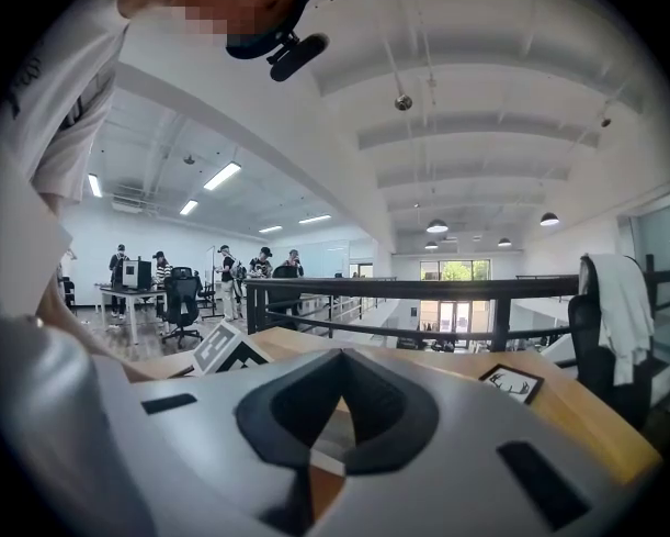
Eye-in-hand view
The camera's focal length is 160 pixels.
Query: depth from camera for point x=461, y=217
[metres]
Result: 4.62
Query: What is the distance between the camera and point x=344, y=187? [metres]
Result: 2.52
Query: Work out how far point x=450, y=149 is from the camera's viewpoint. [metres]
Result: 2.58
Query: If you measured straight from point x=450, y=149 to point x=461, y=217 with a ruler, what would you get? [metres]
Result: 2.85
